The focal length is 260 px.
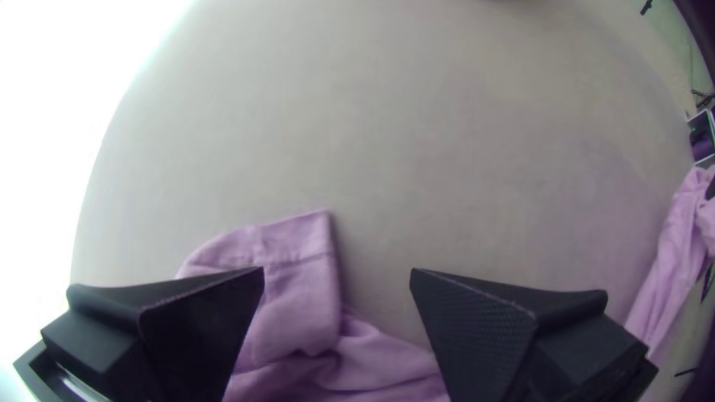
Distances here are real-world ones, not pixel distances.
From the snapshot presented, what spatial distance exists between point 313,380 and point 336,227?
76mm

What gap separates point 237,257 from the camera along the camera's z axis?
119mm

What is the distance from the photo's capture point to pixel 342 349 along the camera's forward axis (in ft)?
0.335

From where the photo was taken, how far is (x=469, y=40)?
0.453 ft

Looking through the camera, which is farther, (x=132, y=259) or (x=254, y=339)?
(x=132, y=259)

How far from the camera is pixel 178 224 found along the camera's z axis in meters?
0.142

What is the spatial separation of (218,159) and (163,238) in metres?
0.068

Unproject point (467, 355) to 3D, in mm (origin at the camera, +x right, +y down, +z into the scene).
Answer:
(34, 46, 64)

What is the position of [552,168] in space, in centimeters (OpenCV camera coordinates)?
(11.2, -1.9, 12.0)

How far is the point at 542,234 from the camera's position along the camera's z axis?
11.5 centimetres

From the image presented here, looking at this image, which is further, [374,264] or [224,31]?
[224,31]

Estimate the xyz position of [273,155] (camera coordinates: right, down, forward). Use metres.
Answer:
(-0.047, -0.026, 0.140)

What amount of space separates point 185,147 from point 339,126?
109mm

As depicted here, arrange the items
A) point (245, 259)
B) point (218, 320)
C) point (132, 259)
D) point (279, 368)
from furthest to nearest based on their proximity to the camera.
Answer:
1. point (132, 259)
2. point (245, 259)
3. point (279, 368)
4. point (218, 320)

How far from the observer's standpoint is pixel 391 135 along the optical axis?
0.133 metres

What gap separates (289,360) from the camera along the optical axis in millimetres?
100

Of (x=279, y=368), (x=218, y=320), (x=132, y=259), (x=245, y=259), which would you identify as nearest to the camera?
(x=218, y=320)

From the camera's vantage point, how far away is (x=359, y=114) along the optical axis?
5.42 inches

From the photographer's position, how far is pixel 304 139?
0.139 meters

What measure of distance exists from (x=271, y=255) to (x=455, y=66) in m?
0.147

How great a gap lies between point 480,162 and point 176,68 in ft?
0.799

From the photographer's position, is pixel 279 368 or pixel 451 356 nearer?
pixel 451 356

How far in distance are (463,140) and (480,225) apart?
0.045 meters
